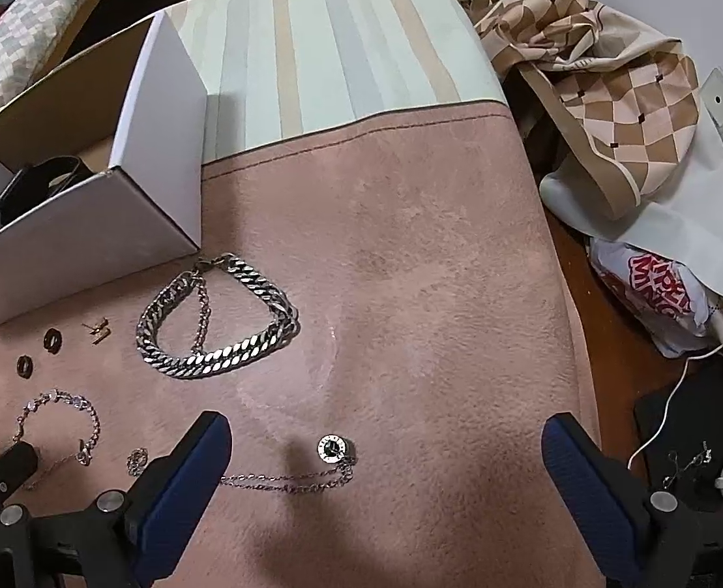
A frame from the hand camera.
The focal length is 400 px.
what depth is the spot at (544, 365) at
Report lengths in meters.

0.146 m

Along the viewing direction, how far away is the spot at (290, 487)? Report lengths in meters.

0.141 m

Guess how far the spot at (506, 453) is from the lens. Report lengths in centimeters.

13.6 cm

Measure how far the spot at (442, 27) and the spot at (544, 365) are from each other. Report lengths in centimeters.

21.3 cm

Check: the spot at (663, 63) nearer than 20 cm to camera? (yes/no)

No

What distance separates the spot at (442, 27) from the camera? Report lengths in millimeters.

214 mm

